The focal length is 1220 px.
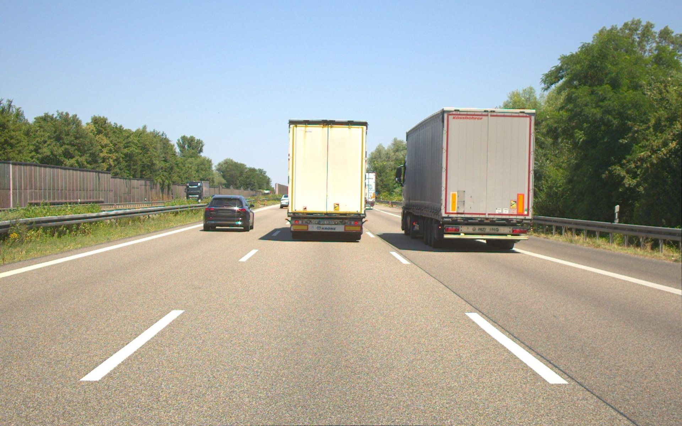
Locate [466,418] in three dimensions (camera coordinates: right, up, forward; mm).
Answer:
(884, -1439, 8417)

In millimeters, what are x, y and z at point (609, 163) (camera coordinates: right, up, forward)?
(11351, 1902, 51116)

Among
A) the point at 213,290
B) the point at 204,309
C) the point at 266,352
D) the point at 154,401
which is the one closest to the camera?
the point at 154,401

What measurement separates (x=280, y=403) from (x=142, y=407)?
3.32 feet

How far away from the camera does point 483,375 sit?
1044cm

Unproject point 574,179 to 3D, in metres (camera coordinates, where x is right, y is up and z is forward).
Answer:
(12.17, 1.47, 62.76)

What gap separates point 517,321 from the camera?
48.8ft

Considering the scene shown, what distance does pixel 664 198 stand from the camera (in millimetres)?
41656

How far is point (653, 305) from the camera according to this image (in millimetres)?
17255

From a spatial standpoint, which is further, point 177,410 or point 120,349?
point 120,349

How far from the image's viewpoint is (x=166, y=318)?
14.8 metres

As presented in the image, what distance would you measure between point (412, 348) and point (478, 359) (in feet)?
3.15

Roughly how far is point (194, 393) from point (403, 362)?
2.54 meters

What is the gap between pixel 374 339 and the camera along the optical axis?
42.2 feet

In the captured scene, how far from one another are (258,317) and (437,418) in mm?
6869

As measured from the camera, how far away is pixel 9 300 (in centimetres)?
1717

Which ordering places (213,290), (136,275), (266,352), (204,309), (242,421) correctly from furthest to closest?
(136,275) → (213,290) → (204,309) → (266,352) → (242,421)

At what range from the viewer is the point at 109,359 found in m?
11.1

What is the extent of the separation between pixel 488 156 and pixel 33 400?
24.7m

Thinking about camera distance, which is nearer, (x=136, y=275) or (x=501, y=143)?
(x=136, y=275)

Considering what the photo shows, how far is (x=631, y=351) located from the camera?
1205 centimetres

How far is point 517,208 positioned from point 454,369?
881 inches
